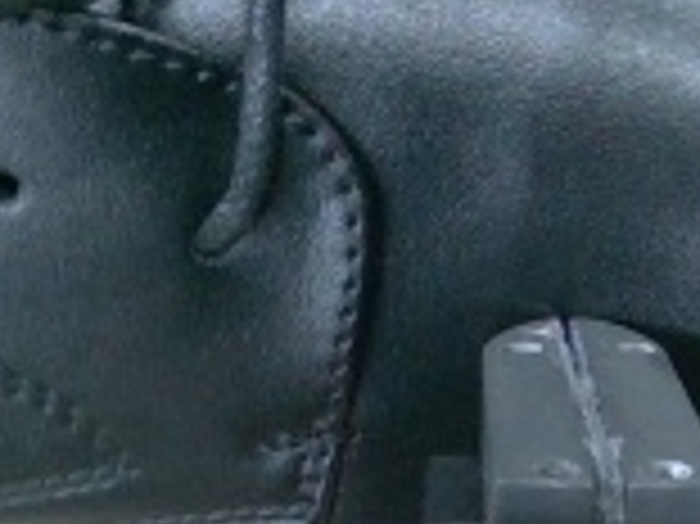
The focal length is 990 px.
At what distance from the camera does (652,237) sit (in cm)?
9.5

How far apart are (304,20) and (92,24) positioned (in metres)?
0.019

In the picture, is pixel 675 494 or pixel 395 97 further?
pixel 395 97

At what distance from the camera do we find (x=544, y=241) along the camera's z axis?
9.7 centimetres

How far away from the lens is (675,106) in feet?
0.306

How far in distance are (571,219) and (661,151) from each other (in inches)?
0.43

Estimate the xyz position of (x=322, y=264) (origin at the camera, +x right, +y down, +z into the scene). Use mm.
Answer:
(-2, 0, 97)

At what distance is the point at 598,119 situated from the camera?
0.095 m

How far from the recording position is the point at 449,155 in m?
0.097

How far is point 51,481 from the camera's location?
0.106 meters

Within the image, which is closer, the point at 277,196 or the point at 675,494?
the point at 675,494

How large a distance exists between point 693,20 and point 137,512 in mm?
78

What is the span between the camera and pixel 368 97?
9.7 centimetres

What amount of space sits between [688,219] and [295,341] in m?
0.041

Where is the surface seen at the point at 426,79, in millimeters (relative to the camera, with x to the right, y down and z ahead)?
(8, -17, 96)

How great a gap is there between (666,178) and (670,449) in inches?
1.16

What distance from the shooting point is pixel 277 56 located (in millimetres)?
94

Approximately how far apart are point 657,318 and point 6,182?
6.5cm

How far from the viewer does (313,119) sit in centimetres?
9.6

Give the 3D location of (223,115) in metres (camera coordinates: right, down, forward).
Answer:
(-0.011, -0.014, 0.097)
